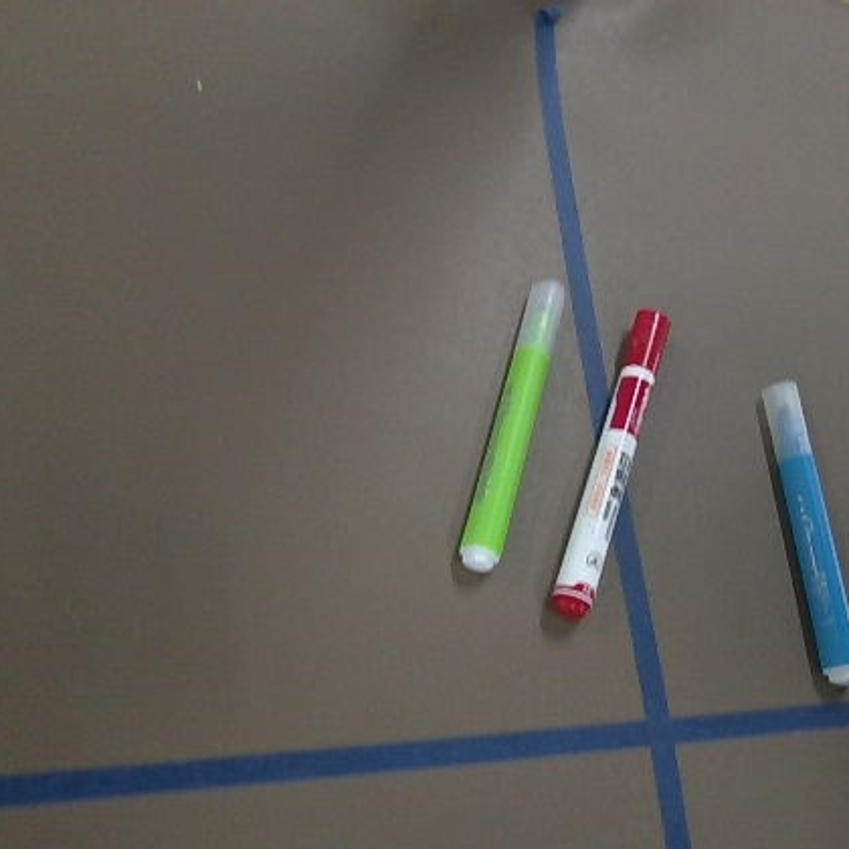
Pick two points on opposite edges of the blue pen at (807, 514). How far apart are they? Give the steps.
Actual size ≈ 13.3 cm
Opposite edges: (778, 382), (846, 686)
Size in pixels = √((846 - 778)² + (686 - 382)²) = 312 px
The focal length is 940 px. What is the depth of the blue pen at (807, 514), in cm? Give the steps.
Distance = focal length × actual size / size in pixels = 940 × 13.3 / 312 = 40.1 cm
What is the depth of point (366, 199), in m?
0.406
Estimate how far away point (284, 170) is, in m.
0.401
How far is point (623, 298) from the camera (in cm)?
42.3
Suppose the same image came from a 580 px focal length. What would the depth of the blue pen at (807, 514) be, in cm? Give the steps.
Distance = focal length × actual size / size in pixels = 580 × 13.3 / 312 = 24.7 cm
